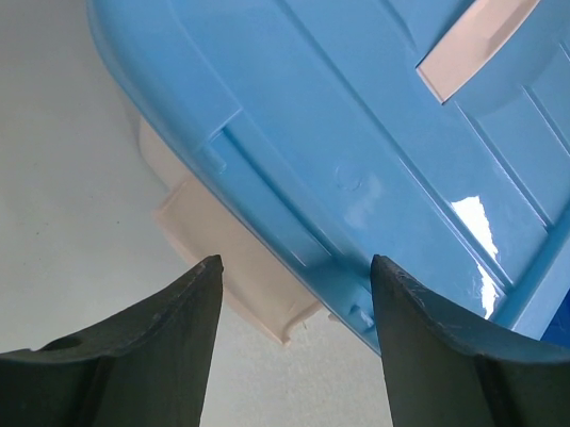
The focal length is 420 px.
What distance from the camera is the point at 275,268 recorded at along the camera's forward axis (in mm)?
186

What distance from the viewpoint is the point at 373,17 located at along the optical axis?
0.174 meters

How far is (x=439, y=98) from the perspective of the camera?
0.184 meters

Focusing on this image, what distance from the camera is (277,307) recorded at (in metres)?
0.188

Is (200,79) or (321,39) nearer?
(200,79)

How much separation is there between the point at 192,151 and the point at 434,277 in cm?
10.8

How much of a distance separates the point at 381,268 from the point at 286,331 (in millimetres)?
75

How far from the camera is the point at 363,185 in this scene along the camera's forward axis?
0.528ft

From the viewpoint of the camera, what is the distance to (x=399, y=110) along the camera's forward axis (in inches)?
6.85

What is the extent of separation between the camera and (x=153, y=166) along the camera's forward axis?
0.302m

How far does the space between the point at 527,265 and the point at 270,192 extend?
0.133 m

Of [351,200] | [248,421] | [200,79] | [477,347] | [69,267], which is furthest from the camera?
[248,421]

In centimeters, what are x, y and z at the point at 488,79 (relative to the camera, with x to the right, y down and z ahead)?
(10.0, -6.6, 19.9)

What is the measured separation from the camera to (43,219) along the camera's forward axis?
275mm

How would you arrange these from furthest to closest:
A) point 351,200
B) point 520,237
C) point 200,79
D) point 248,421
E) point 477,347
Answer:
point 248,421, point 520,237, point 351,200, point 200,79, point 477,347

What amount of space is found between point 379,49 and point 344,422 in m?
0.299

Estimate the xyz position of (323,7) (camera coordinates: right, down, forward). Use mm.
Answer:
(15, -81, 164)

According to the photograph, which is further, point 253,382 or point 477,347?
point 253,382

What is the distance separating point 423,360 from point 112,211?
0.257m

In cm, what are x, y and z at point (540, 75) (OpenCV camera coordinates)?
(13.7, -7.4, 21.5)

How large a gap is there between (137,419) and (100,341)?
0.61 inches

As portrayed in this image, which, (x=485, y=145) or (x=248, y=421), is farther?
(x=248, y=421)

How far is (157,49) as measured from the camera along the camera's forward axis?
0.130 metres
